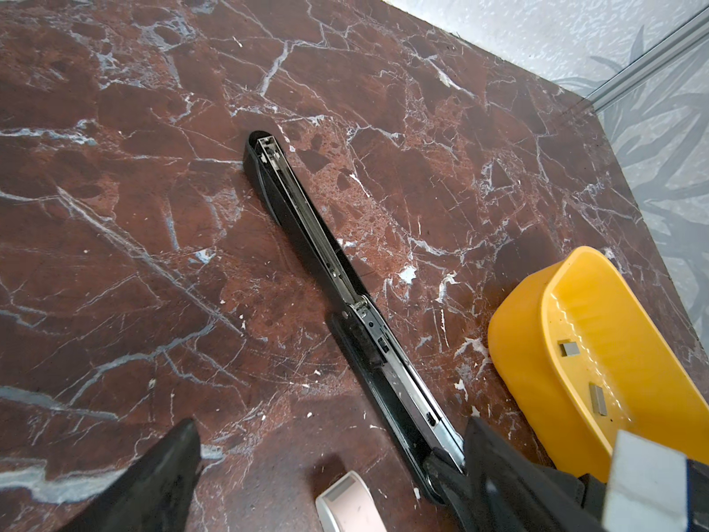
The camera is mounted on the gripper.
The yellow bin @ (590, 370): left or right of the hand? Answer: right
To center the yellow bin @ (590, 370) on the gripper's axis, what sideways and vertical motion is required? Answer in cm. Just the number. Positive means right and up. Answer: 28.8, -15.6
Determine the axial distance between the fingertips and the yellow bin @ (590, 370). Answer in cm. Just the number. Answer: 17.9
